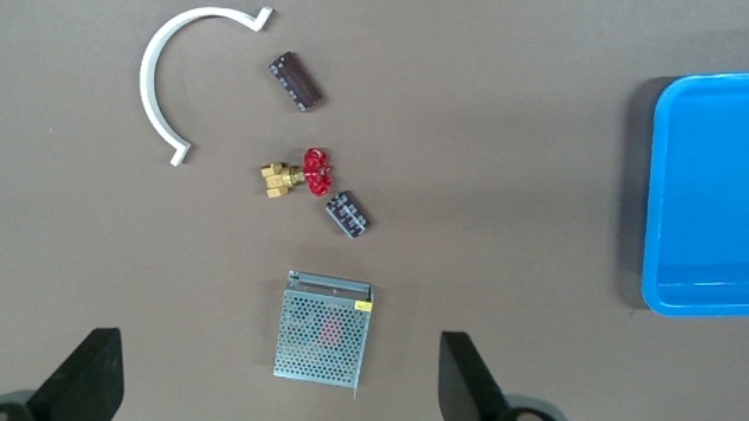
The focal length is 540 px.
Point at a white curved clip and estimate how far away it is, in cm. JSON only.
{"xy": [256, 22], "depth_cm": 56.0}
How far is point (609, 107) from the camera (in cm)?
58.0
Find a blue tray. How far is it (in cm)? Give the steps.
Pixel: (701, 214)
Edges: (698, 75), (698, 316)
Size in the image = 316 - 75 = 241 px
Physical size ≈ 26.2 cm
Depth = focal length × physical size / size in the image = 540 × 26.2 / 241 = 58.7 cm
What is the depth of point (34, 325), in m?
0.668
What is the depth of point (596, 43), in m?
0.568
